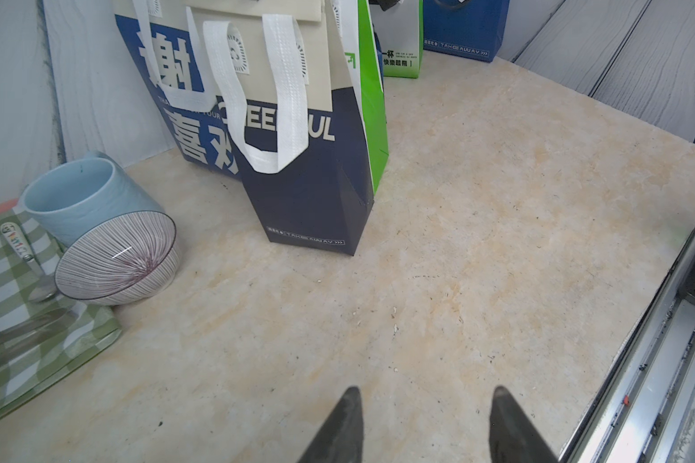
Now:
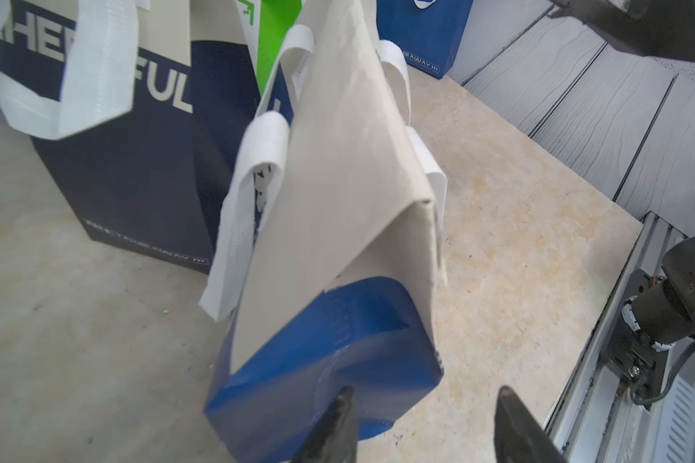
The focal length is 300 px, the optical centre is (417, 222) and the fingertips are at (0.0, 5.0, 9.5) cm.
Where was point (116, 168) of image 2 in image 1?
[289, 187]
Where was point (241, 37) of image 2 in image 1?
[350, 82]
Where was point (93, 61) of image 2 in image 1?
[288, 123]
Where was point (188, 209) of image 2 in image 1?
[331, 207]
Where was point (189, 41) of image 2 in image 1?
[330, 95]
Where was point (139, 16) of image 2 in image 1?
[305, 90]
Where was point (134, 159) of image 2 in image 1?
[300, 178]
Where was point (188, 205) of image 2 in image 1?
[331, 204]
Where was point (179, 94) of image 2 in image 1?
[326, 130]
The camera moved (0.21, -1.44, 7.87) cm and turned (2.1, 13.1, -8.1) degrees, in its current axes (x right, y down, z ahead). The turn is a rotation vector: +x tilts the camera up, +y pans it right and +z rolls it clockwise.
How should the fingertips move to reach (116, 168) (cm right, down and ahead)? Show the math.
Match in image 1: (289, 187)
Lens distortion: small
Corrected for the turn = (289, 187) rotated by (-2.1, -13.1, 8.1) degrees = (205, 169)
Parallax in x = 205 - 116 = 89 px
Pixels from centre = 205 - 417 = -212 px
Depth = (focal length · move right - pixels from centre · move ahead) / parallax = (300 · 0.21 - (-212) · 7.87) / 89 = (63 - (-1668.44)) / 89 = 1731.44 / 89 = 19.5 cm
Right of the camera ≈ -19.7 cm
Down from the camera ≈ -3.4 cm
Offset = (right, down, depth) - fingertips = (-19.7, -3.4, 19.5) - (0.0, 5.0, 9.5) = (-19.7, -8.4, 10.0) cm
Between the fingers? no
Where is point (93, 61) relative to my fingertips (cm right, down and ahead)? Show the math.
Match in image 1: (288, 123)
Lens distortion: small
Corrected for the turn = (288, 123) rotated by (-2.1, -13.1, 8.1) degrees = (216, 99)
Parallax in x = 216 - 93 = 123 px
Pixels from centre = 216 - 417 = -201 px
Depth = (focal length · move right - pixels from centre · move ahead) / parallax = (300 · 0.21 - (-201) · 7.87) / 123 = (63 - (-1581.87)) / 123 = 1644.87 / 123 = 13.4 cm
Right of the camera ≈ -14.5 cm
Down from the camera ≈ -6.8 cm
Offset = (right, down, depth) - fingertips = (-14.5, -6.8, 13.4) - (0.0, 5.0, 9.5) = (-14.5, -11.8, 3.9) cm
Between the fingers? no
